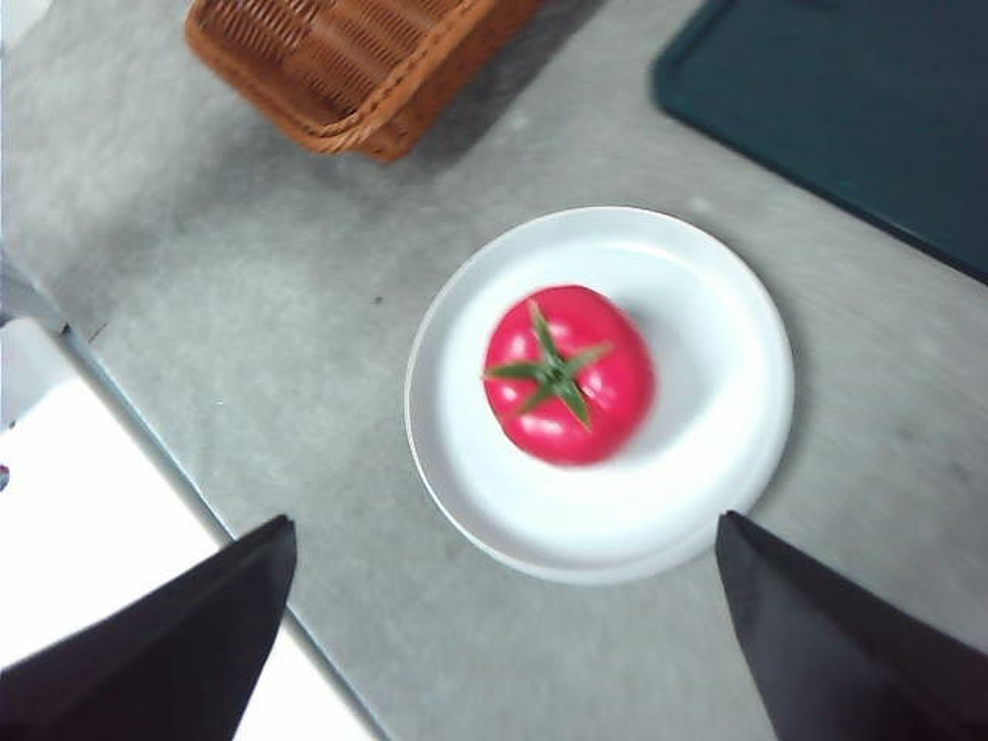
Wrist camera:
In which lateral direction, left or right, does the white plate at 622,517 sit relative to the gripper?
Right.

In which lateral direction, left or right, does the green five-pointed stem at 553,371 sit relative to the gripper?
Right.

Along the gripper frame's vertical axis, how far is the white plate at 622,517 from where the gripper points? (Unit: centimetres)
10.9 cm down.

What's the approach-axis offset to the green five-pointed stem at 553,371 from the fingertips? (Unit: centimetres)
16.6 cm.

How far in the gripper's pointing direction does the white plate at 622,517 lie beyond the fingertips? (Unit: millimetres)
170 mm.

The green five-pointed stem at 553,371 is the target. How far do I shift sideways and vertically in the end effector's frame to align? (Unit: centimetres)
1.9 cm to the right and 3.4 cm down.

